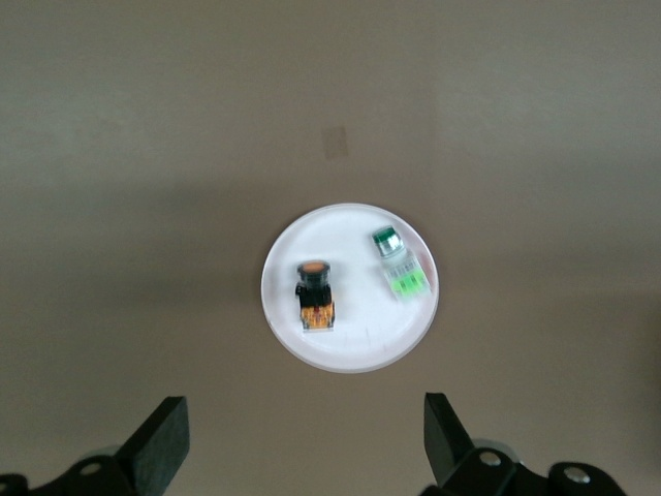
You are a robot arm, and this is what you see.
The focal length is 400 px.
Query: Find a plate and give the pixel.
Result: (351,349)
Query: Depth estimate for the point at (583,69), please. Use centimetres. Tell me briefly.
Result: 37.3 cm or so.
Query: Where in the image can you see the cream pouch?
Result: I don't see any cream pouch in this image.
